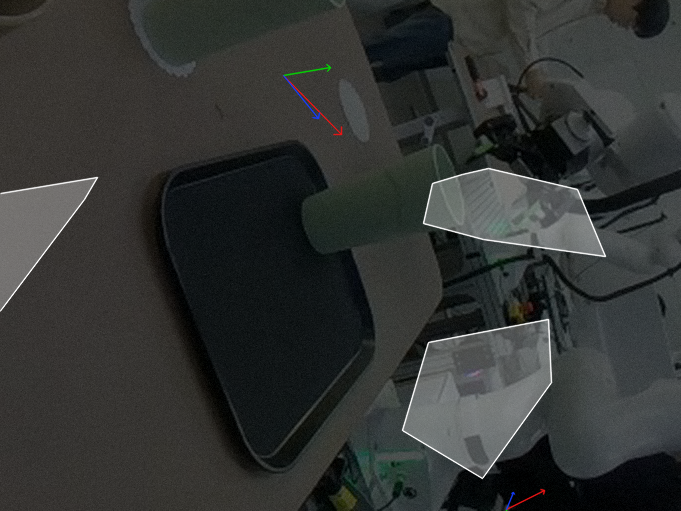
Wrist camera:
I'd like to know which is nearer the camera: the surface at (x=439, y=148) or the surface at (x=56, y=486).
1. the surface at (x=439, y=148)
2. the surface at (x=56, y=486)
2

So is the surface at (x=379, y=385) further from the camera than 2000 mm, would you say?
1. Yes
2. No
2

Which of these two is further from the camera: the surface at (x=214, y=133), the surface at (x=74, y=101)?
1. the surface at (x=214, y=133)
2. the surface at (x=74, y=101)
1

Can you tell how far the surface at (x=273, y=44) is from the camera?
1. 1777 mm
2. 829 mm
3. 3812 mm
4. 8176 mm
2

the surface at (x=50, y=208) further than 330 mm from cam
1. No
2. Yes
2

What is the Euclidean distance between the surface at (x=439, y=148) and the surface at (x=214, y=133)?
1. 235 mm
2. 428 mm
1

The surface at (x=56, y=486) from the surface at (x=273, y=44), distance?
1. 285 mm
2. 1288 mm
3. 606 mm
3

